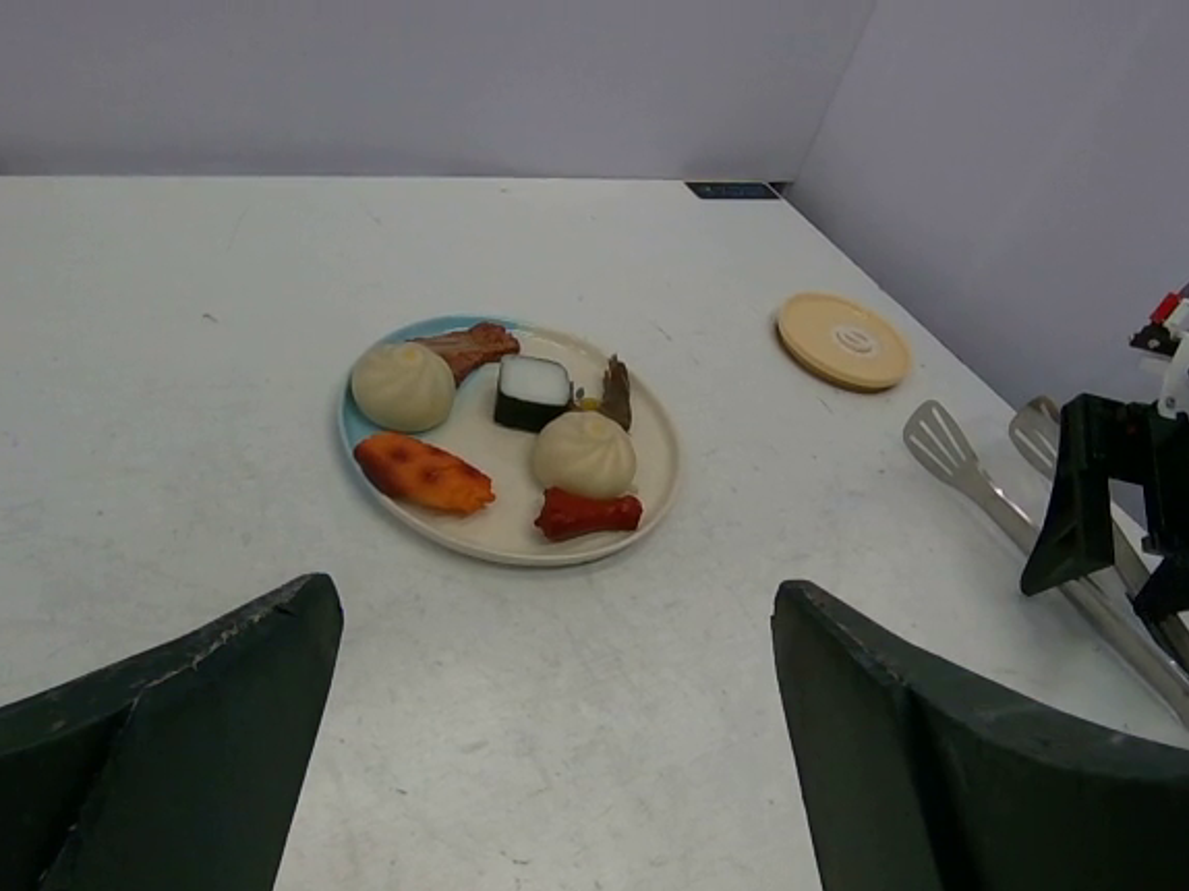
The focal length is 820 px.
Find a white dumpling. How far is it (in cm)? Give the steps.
Location: (400, 382)
Opposite edges: (351, 387), (454, 387)
Size in pixels = 454 − 351 = 103 px
Real size ≈ 5.8 cm
Depth = focal length × real size / size in pixels = 820 × 5.8 / 103 = 46.2 cm
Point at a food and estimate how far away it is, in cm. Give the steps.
Location: (404, 467)
Opposite edges: (354, 451), (493, 498)
Size in pixels = √((493 − 354)² + (498 − 451)²) = 147 px
Real size ≈ 7.8 cm
Depth = focal length × real size / size in pixels = 820 × 7.8 / 147 = 43.5 cm
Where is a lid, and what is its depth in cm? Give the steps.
Location: (837, 340)
Opposite edges: (780, 311), (906, 374)
Size in pixels = √((906 − 780)² + (374 − 311)²) = 141 px
Real size ≈ 11.3 cm
Depth = focal length × real size / size in pixels = 820 × 11.3 / 141 = 65.7 cm
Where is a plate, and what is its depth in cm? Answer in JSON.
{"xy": [502, 533], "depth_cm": 44.2}
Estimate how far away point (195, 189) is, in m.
0.59
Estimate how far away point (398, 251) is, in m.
0.60
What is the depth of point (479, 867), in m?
0.33
